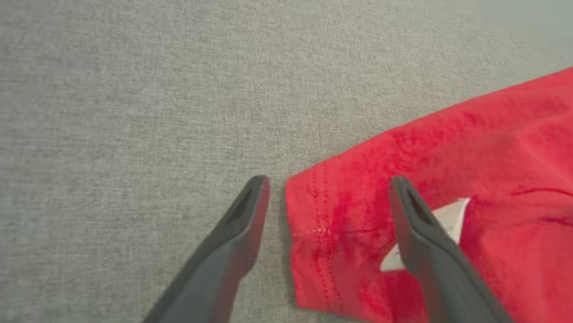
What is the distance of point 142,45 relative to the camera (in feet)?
0.486

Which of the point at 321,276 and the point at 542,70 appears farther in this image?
the point at 542,70

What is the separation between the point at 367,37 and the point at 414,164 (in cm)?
10.5

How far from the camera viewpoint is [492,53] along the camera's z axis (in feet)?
0.801

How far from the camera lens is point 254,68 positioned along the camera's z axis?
160 mm

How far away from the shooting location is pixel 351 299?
4.49 inches

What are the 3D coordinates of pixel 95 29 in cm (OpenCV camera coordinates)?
(-8.7, -6.0, 14.5)

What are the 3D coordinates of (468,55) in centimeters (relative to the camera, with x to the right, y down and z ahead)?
(14.7, -8.7, 23.1)

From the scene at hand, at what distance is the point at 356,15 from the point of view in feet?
0.675

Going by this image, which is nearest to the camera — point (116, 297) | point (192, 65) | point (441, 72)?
point (116, 297)

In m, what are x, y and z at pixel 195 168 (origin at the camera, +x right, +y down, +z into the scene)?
(-0.037, 0.003, 0.129)

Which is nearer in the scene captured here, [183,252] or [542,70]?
[183,252]

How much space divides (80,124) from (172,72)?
0.044 metres

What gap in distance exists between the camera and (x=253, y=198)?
0.095 m

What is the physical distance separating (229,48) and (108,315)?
12.8 cm

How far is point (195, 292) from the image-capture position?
6.7cm

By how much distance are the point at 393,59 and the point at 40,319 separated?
0.698ft

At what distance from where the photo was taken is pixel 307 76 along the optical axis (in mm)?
168

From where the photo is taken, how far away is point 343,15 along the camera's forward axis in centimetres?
20.1

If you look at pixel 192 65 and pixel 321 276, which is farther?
pixel 192 65

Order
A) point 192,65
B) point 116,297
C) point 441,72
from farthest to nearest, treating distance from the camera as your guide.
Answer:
point 441,72, point 192,65, point 116,297

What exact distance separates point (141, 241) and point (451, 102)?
19.4 centimetres

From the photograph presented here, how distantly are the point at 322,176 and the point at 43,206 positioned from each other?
10.2 cm
